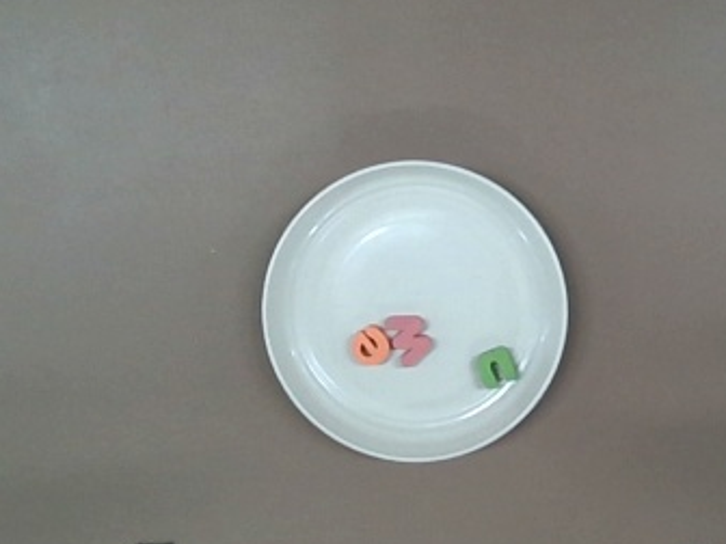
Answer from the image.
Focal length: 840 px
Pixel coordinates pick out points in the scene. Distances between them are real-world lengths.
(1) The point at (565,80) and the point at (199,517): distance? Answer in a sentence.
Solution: They're about 39.1 centimetres apart.
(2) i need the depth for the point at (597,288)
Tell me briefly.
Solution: Roughly 54.7 centimetres from the viewpoint.
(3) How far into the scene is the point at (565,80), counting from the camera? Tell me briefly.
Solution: 53.6 centimetres, roughly.
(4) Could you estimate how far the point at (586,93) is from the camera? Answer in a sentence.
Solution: Its depth is about 53.5 centimetres.
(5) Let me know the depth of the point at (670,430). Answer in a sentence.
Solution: The camera is 54.9 centimetres from the point at (670,430).
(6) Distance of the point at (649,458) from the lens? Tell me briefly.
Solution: Roughly 55.4 centimetres.
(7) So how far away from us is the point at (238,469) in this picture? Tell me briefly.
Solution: Looks like 59.9 centimetres.
